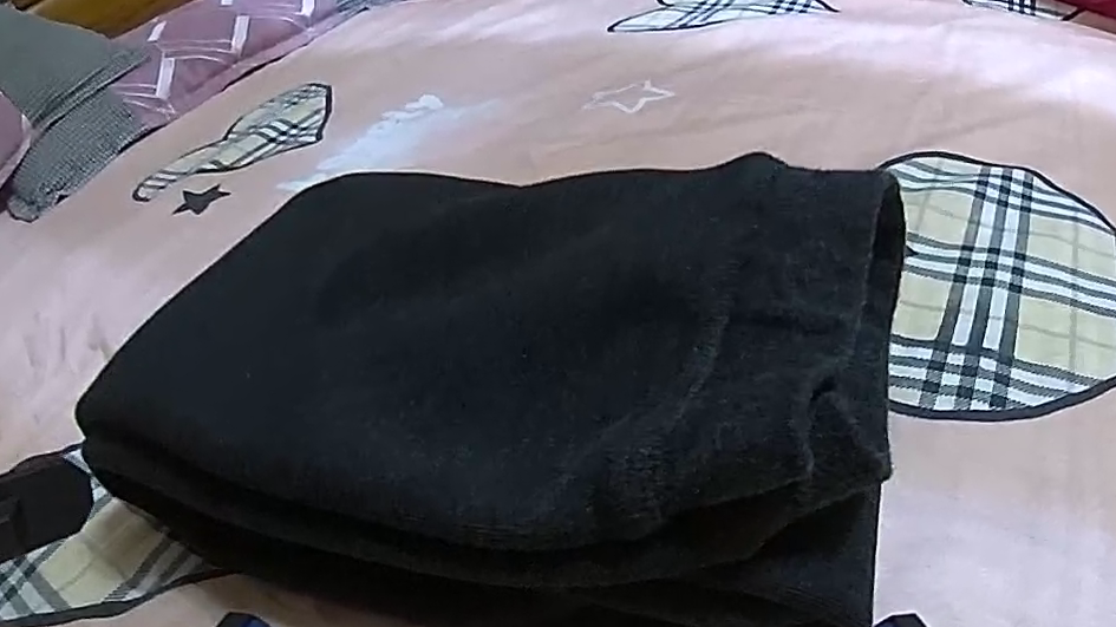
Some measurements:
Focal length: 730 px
Query: Could you tell me the width of the fabric located at (x=599, y=404) in inches? Just the number.
Result: 5.0
Query: What depth would a depth sensor at the camera report for the fabric located at (x=599, y=404) in inches? Just the number.
Result: 6.4
